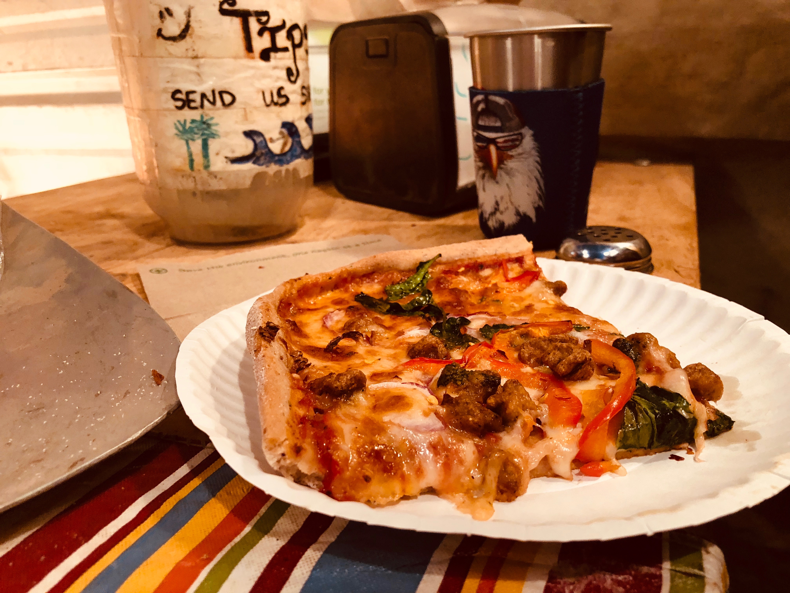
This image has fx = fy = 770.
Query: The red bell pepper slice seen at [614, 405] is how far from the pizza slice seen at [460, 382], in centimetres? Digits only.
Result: 6.0
